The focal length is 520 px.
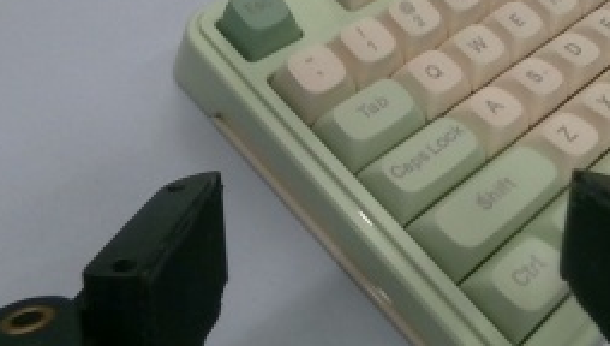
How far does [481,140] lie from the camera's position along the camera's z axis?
137mm

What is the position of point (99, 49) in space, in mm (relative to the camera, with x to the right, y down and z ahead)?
(-75, -46, 197)

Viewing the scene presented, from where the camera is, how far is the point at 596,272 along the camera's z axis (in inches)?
3.24

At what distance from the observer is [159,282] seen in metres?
0.069

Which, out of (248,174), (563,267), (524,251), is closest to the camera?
(563,267)

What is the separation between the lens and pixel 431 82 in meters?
0.145

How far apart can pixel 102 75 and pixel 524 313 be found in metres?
0.158

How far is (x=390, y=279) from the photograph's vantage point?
127 millimetres

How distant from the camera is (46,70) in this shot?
19.1 centimetres

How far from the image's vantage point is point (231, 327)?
0.138 metres

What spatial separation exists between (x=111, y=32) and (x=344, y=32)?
10.0 centimetres

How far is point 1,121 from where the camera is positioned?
0.179m

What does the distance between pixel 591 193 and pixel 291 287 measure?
0.277ft

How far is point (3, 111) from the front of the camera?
0.593 ft

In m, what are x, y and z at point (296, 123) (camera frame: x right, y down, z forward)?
(-0.002, -0.013, 0.142)

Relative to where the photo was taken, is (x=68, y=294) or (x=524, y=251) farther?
(x=68, y=294)

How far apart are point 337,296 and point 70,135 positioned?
102mm

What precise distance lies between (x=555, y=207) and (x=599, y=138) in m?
0.027

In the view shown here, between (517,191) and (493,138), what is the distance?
17mm

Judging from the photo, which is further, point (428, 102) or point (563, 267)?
point (428, 102)

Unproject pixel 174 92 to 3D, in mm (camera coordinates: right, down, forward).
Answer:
(-45, -28, 185)

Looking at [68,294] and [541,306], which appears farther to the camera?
[68,294]

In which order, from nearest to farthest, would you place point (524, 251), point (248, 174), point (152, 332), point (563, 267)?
point (152, 332), point (563, 267), point (524, 251), point (248, 174)
